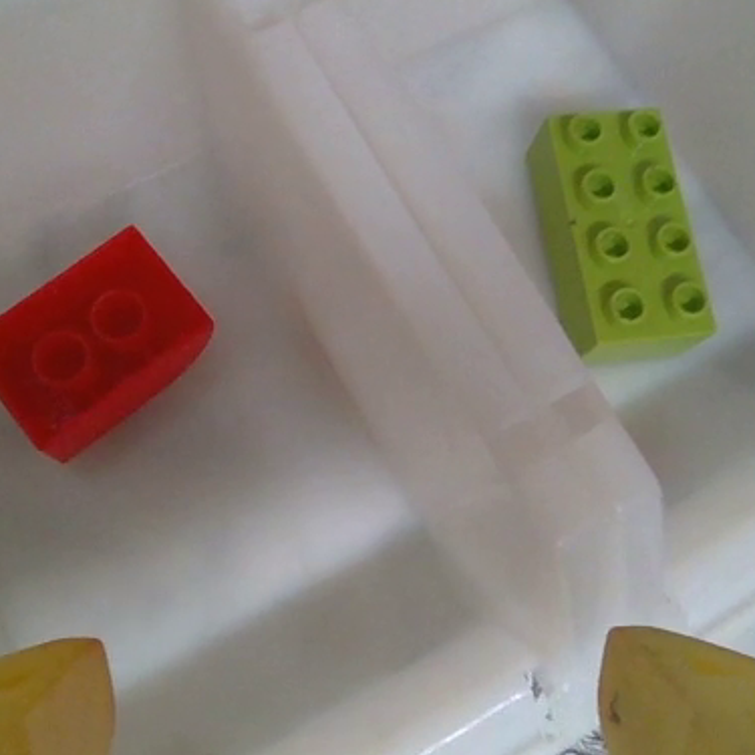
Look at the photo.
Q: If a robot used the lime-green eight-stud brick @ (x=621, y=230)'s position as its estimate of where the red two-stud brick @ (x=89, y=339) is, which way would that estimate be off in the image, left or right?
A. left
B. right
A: B
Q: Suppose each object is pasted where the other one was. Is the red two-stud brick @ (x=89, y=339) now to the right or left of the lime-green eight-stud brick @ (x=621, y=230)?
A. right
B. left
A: A
